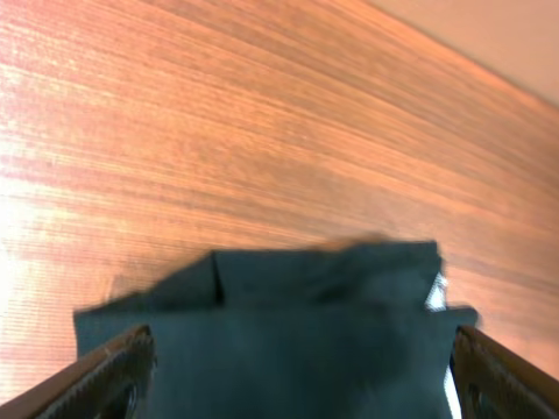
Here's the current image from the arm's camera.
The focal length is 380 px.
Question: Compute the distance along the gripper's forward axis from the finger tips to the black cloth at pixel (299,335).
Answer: Along the gripper's pointing direction, the black cloth at pixel (299,335) lies ahead of the fingertips by 4.8 in.

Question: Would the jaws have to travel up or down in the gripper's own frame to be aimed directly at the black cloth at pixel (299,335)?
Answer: To aim directly at the black cloth at pixel (299,335), the end effector must shift, in its own frame, down.

